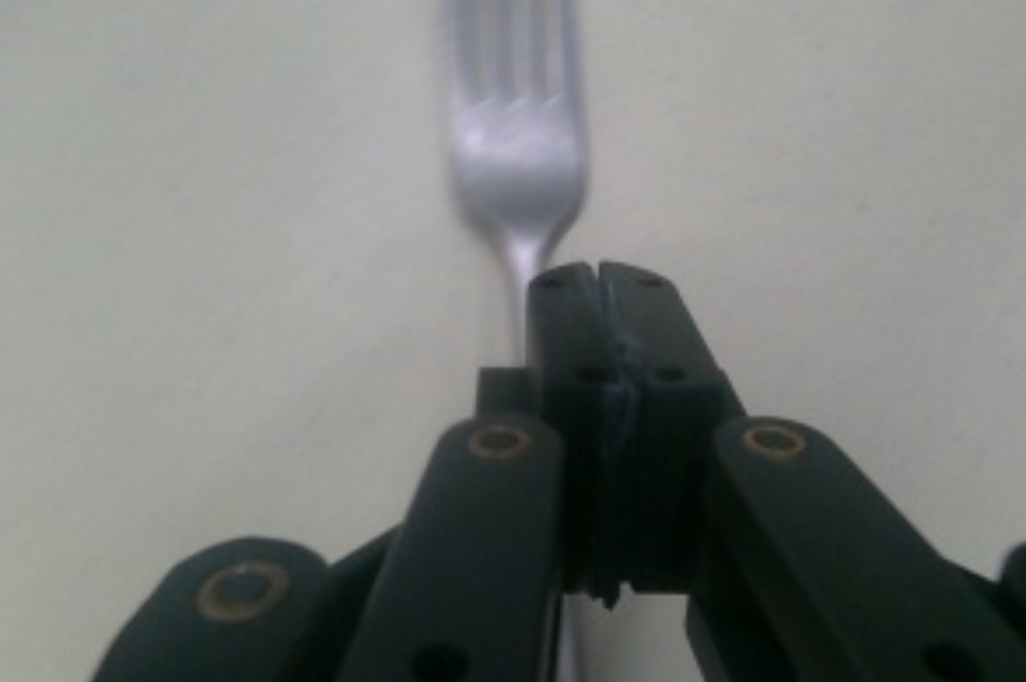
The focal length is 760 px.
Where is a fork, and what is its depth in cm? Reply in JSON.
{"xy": [520, 159], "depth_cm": 13.2}
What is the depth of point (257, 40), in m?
0.129
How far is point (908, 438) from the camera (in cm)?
13.6
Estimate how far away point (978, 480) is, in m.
0.137
